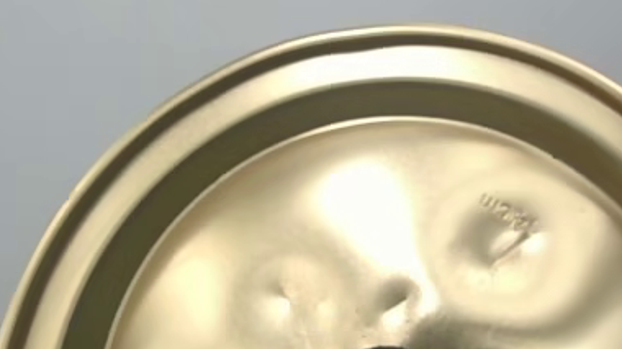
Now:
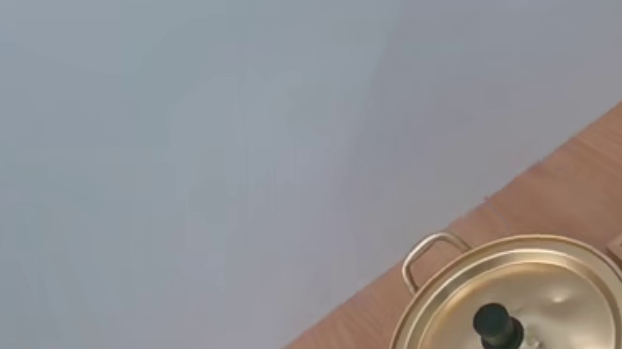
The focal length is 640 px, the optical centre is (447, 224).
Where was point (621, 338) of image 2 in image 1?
out of view
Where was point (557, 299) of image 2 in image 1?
out of view
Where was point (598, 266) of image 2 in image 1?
out of view
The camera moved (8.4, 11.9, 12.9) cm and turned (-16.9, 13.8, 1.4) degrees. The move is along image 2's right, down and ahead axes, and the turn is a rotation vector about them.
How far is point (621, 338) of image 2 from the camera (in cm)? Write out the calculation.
In image 1: out of view, so can't triangulate
Depth ≈ 36.7 cm
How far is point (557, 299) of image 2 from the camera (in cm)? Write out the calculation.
In image 1: out of view, so can't triangulate
Depth ≈ 40.5 cm
